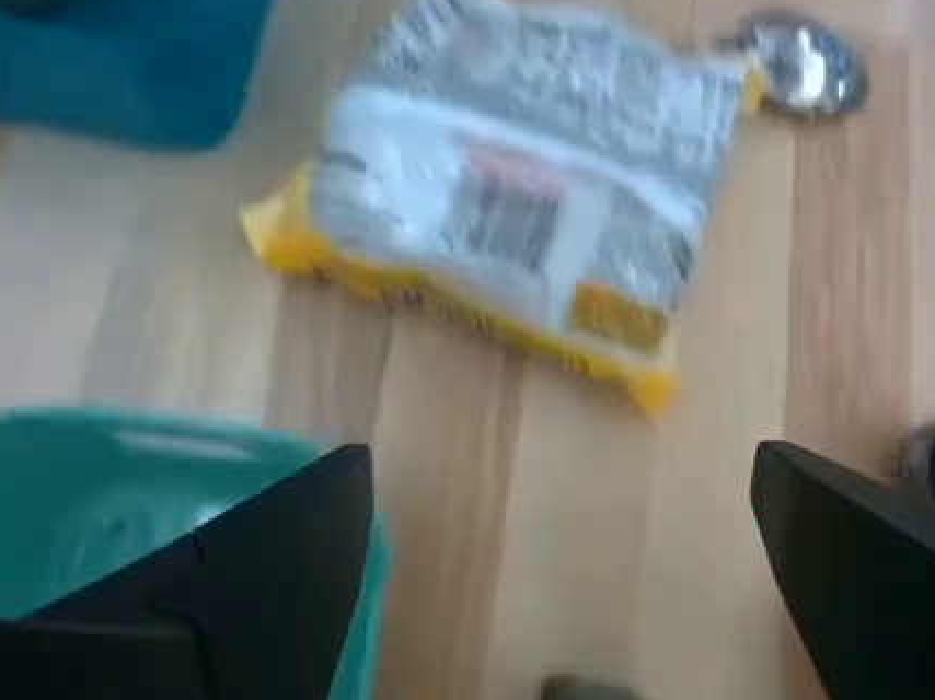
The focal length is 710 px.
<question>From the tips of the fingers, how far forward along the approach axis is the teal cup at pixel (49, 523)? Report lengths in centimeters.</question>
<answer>It's 6.2 centimeters.</answer>
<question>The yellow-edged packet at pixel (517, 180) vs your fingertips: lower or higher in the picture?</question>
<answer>In the picture, the yellow-edged packet at pixel (517, 180) appears higher than the fingertips.</answer>
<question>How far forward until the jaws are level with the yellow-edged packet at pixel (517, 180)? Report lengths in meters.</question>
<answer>0.102 meters in the pointing direction.</answer>
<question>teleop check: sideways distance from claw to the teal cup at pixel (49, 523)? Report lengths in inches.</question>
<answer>Close to 5.2 inches left.</answer>
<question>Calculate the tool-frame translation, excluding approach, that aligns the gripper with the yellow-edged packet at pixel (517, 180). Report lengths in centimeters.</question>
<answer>Go 0.8 centimeters left and 3.3 centimeters up.</answer>
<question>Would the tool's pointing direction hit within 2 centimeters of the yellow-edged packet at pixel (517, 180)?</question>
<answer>No.</answer>
